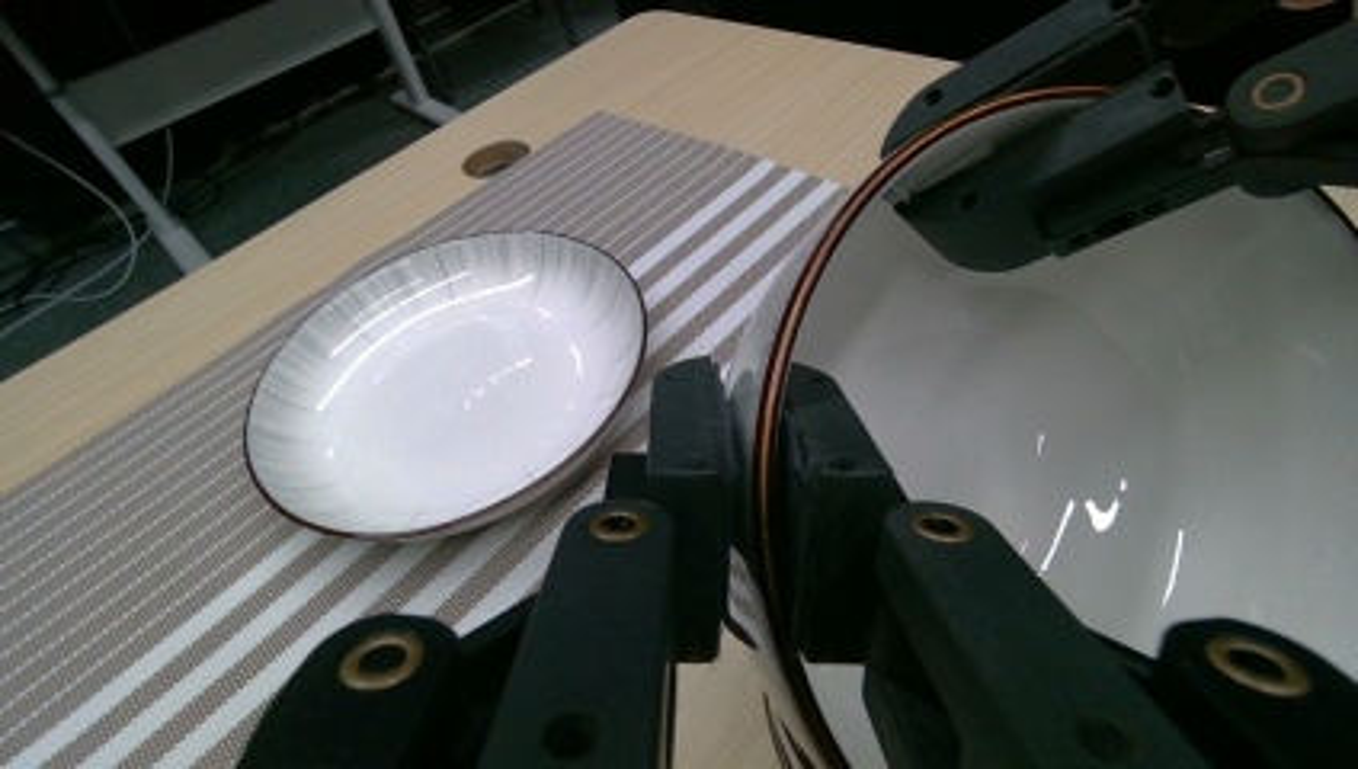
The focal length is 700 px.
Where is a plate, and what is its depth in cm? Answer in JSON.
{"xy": [446, 386], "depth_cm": 33.3}
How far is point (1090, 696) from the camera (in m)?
0.046
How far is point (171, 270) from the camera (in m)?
1.652
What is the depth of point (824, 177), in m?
0.414
